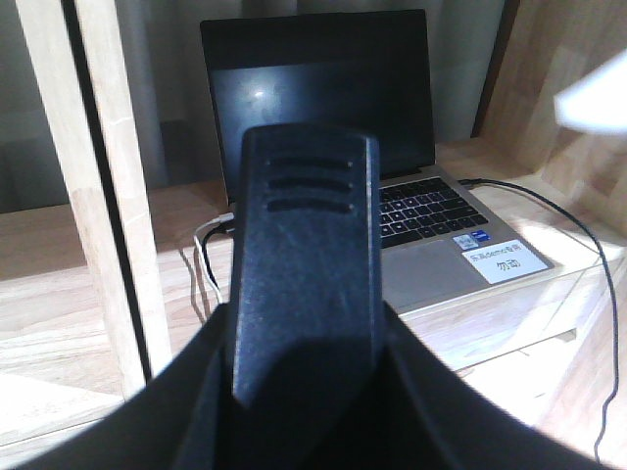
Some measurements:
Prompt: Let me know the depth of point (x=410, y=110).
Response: From the viewpoint of this photo, point (x=410, y=110) is 667 millimeters away.

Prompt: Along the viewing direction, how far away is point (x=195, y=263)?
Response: From where the picture was taken, point (x=195, y=263) is about 534 millimeters away.

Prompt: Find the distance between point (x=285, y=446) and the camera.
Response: As far as I can tell, point (x=285, y=446) is 85 millimeters from the camera.

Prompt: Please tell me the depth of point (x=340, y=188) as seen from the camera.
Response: The distance from the camera to point (x=340, y=188) is 100 millimeters.

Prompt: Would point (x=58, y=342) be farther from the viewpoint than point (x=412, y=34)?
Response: nope

